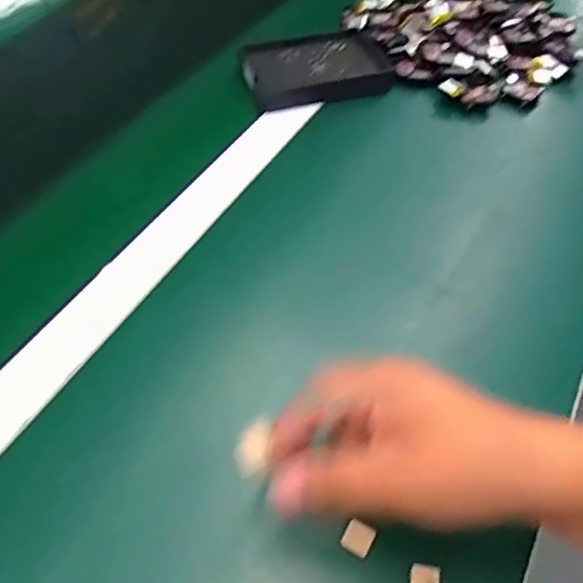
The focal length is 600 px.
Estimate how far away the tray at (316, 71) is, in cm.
61.0
